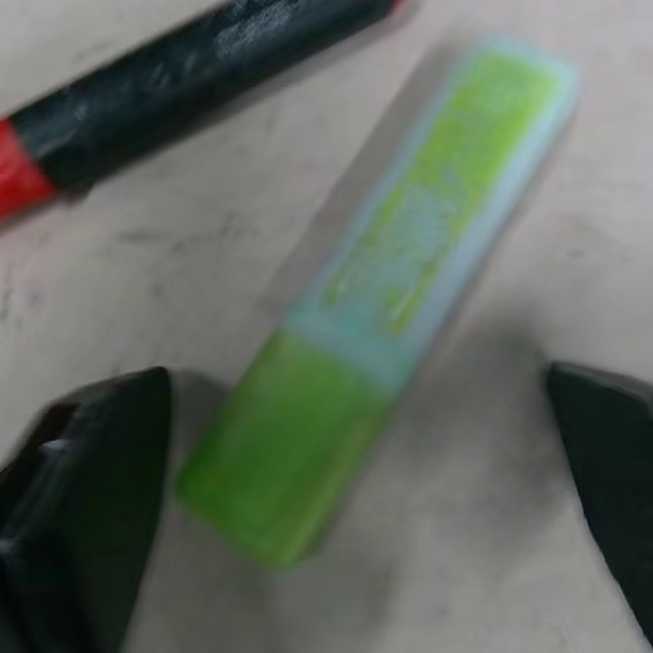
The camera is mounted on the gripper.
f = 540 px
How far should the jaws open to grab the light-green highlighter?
0.9 inches

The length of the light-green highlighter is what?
4.2 inches

